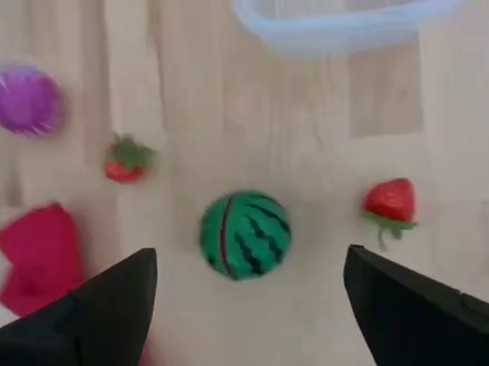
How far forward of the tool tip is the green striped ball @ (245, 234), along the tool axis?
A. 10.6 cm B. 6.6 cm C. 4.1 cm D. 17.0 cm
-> A
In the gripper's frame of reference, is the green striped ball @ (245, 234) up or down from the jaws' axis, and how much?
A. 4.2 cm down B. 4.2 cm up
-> A
